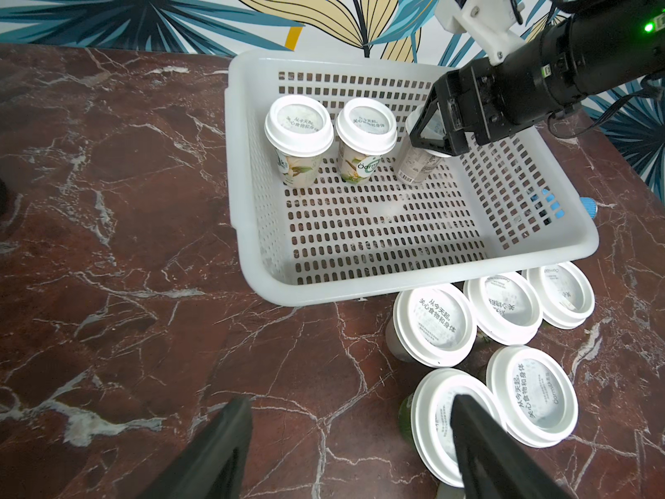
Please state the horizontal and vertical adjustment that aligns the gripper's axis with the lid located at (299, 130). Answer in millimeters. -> It's 54 millimeters left and 57 millimeters up.
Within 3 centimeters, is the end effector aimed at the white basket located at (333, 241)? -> No
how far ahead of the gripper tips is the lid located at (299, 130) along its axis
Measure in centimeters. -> About 26.1 centimeters, forward only.
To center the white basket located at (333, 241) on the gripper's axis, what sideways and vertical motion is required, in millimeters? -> You'd move 20 millimeters left and 54 millimeters down.
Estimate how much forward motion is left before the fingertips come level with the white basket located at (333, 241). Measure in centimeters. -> 23.4 centimeters or so.
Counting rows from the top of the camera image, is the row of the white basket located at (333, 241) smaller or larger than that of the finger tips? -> The row number is smaller for the white basket located at (333, 241).
